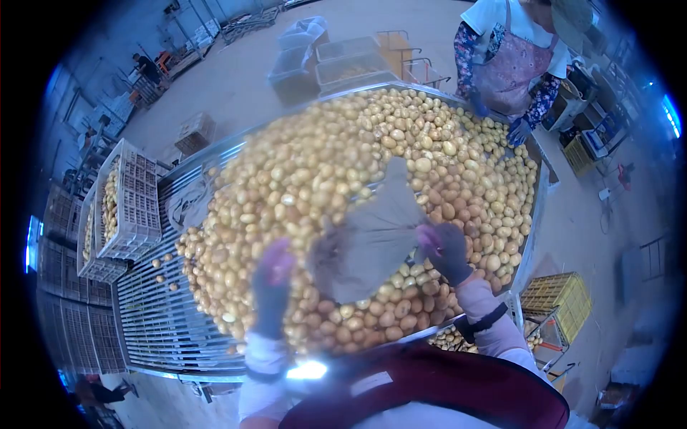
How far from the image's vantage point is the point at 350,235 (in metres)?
0.629

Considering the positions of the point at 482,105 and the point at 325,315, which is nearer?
the point at 325,315

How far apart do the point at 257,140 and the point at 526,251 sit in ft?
3.630

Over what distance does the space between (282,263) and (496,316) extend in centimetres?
41.0

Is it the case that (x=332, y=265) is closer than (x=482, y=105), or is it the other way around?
(x=332, y=265)

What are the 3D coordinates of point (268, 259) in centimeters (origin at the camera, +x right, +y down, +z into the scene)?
(-13.9, 6.4, 32.8)

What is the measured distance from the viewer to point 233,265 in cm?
56.3

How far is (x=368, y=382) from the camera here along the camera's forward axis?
264 millimetres

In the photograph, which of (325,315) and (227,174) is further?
(227,174)

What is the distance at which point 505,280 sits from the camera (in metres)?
0.542

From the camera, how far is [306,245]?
0.618m

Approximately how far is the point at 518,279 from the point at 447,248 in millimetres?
354

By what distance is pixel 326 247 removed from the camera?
59.6cm

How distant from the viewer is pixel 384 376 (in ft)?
0.897

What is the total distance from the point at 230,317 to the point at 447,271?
64.7 cm

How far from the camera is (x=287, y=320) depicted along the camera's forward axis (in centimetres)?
54.3

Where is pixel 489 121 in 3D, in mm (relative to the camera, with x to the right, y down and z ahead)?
(582, -429, 758)

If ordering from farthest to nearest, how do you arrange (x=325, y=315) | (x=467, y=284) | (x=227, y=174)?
1. (x=227, y=174)
2. (x=325, y=315)
3. (x=467, y=284)

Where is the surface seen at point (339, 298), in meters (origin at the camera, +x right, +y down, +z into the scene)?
(-0.042, 0.205, 0.548)

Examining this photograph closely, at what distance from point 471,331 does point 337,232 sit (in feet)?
1.446

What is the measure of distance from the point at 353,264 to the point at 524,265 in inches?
20.89

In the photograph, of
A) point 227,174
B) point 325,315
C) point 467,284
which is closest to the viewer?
point 467,284

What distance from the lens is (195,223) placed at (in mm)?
706
